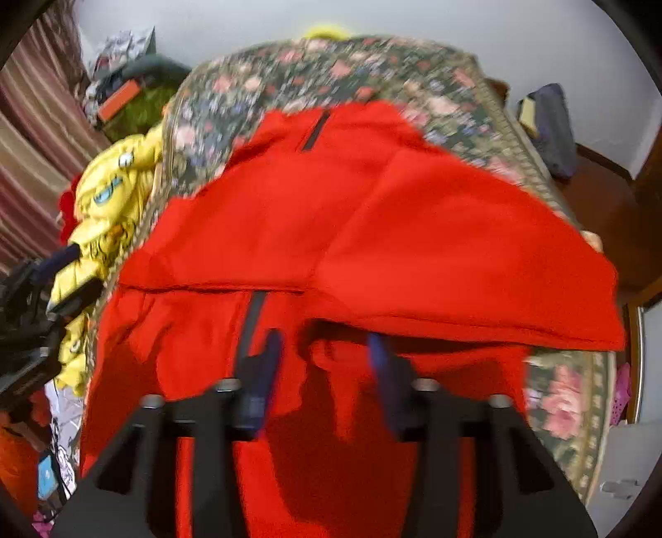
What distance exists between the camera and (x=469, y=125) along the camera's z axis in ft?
0.96

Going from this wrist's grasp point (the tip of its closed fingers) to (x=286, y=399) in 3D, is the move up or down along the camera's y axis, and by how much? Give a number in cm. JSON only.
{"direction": "down", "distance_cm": 4.2}

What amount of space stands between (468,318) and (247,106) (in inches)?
20.19

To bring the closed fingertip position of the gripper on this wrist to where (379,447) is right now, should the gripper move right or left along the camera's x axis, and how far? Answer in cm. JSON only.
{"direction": "right", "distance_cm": 3.1}

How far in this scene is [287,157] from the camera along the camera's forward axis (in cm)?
23.6

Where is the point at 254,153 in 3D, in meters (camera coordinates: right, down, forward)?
(-0.095, -0.165, 0.315)

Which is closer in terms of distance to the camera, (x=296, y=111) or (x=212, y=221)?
(x=212, y=221)

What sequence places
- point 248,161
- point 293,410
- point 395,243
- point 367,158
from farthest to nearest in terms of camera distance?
point 248,161 > point 367,158 > point 395,243 > point 293,410

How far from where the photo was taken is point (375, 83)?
0.989ft

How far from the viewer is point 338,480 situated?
0.364 feet

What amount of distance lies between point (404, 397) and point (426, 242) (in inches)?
4.29

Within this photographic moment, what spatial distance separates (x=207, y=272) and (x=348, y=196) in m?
0.14

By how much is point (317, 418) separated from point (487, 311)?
11.8cm

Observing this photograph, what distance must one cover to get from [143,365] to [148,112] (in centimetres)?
155.6

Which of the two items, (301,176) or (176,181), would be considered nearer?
(301,176)

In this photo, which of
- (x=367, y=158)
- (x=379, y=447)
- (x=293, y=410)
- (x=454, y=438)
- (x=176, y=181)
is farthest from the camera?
(x=176, y=181)

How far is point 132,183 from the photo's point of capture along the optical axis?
391 millimetres

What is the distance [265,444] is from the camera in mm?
129

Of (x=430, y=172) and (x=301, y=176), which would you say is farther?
(x=301, y=176)

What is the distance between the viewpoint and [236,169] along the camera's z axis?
307 millimetres

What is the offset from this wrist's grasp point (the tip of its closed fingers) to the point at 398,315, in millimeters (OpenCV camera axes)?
(40, -14, 3)

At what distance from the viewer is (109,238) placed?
1.162 feet

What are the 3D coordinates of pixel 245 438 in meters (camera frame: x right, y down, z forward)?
(-0.024, 0.052, 0.065)

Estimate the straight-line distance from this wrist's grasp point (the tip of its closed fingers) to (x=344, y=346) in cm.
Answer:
2.7

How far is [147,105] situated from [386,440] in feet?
5.65

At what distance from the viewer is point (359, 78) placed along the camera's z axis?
1.030 feet

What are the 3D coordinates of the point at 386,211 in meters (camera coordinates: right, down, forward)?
(0.043, -0.042, 0.165)
